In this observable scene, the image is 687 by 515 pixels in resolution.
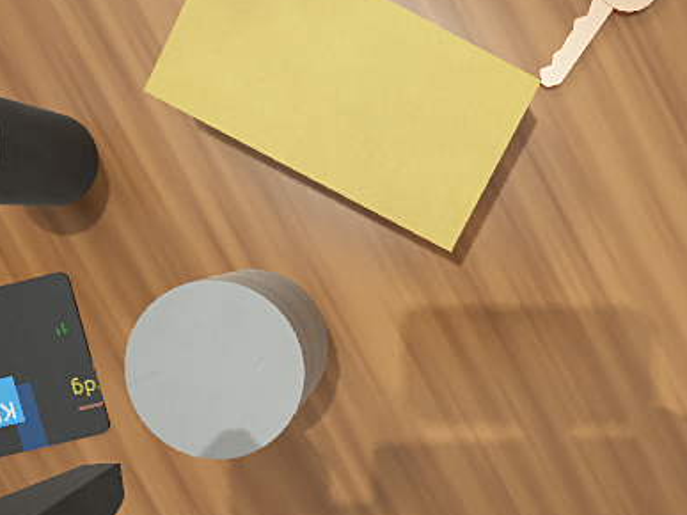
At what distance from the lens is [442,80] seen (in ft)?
0.462

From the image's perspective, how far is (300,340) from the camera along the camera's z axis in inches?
5.90

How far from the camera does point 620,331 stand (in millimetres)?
162

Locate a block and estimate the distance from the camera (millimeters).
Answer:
(339,84), 146 millimeters

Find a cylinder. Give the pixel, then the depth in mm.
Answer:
(226, 361), 151 mm

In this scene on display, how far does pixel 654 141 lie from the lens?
6.15 inches

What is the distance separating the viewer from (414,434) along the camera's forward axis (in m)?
0.176

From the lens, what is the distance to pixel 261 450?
185 mm

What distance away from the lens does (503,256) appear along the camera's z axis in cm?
16.7

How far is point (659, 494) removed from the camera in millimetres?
163
